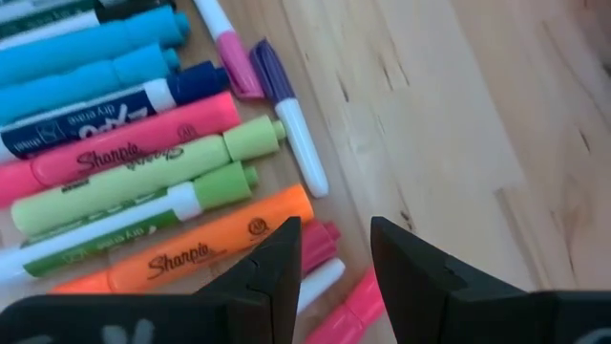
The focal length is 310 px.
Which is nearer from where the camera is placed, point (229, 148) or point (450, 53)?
point (229, 148)

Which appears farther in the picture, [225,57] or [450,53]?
[450,53]

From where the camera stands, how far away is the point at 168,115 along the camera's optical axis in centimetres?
14.6

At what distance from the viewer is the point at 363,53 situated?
176 mm

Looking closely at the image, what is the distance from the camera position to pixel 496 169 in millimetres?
171

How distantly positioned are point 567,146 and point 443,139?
0.246 feet

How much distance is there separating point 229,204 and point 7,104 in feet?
0.366

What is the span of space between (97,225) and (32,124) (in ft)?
0.194

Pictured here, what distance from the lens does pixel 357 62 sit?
0.175 m

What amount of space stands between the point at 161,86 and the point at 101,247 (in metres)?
0.078

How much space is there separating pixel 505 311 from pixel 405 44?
16.8 cm

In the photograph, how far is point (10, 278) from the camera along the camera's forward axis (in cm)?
13.1

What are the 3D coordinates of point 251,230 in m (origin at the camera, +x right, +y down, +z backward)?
(-0.025, 0.026, -0.141)

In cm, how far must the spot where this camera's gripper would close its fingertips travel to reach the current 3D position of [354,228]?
5.4

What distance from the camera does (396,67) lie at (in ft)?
0.578

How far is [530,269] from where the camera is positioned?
16.4 cm

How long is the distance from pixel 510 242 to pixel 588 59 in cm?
12.5

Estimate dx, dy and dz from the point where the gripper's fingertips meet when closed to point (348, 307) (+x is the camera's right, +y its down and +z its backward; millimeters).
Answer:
(9, 43, -33)

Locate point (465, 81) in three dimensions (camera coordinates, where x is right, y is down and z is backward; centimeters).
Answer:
(9.2, -5.3, -17.8)

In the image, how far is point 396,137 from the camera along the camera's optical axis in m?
0.169

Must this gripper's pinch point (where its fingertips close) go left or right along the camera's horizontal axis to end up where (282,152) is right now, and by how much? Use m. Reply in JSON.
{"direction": "left", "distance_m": 0.023}

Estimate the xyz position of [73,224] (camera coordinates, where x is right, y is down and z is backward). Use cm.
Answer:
(-10.4, 2.3, -13.6)

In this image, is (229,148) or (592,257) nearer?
(229,148)

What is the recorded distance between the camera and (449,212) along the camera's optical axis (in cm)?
16.5

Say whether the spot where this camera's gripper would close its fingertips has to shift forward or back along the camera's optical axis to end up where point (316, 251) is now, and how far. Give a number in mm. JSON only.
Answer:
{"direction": "forward", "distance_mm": 34}
